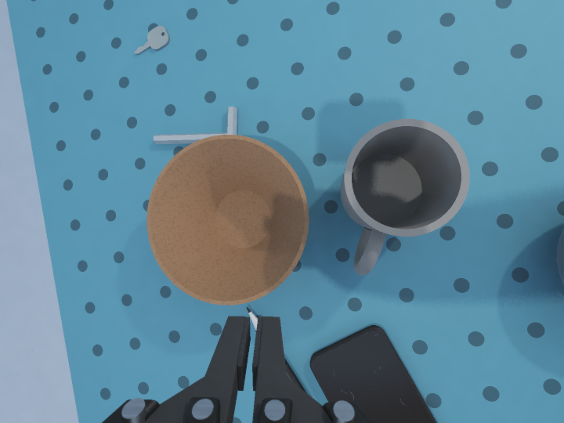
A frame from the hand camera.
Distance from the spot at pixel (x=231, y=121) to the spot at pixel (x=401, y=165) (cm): 16.1 centimetres
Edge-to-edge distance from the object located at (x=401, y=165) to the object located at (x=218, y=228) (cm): 2.7 centimetres
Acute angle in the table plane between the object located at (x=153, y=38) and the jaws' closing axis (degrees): 26°
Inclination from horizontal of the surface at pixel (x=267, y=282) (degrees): 55°
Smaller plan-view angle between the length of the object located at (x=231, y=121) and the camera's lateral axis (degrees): 1°
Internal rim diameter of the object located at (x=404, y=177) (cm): 6.3 centimetres
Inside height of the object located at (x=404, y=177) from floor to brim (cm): 7.3 centimetres
